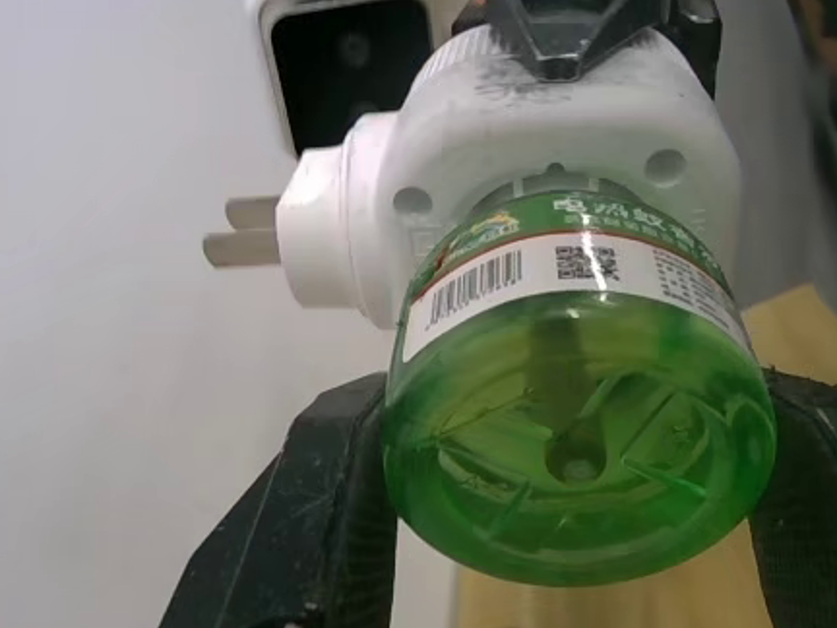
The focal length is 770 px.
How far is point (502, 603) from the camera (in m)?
0.454
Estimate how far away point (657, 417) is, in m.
0.076
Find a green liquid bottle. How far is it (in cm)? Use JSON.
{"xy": [578, 419], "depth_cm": 7.6}
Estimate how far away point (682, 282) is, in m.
0.077
